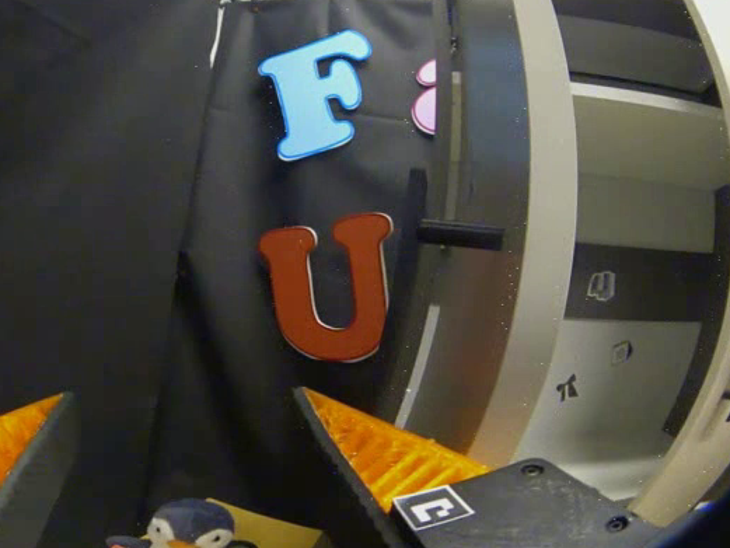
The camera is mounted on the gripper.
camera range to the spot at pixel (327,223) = 965mm
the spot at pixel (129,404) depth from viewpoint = 797mm
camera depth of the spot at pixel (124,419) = 783mm
